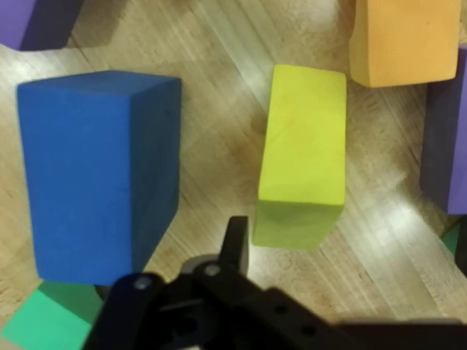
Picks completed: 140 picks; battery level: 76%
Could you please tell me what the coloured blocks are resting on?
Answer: The blocks are resting on a light wooden surface.
is the yellow block @ <305, 146> thinner than 2 centimetres across
True or false?
Answer: False.
Which one's further back, the yellow block @ <305, 146> or the large blue block @ <84, 177>?
Answer: The yellow block.
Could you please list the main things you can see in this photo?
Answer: Coloured blocks, a black gripper, a wooden surface
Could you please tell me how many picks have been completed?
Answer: So far, 140 picks have been completed.
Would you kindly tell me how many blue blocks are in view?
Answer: There is one blue block in view.
